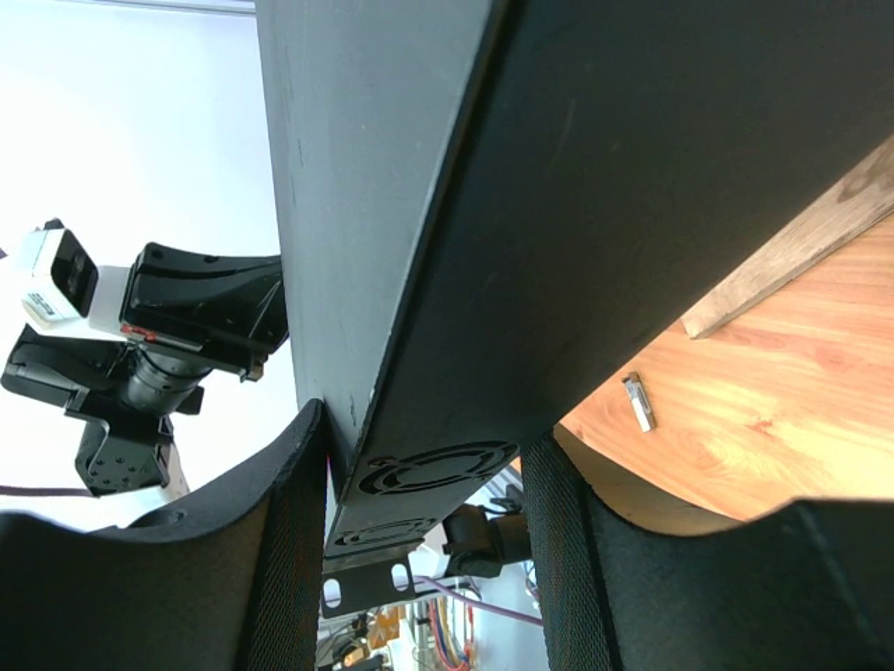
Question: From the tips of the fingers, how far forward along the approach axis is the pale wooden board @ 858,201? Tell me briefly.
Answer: 16cm or so.

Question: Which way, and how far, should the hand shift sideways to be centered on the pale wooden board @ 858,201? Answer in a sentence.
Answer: That's 23cm right.

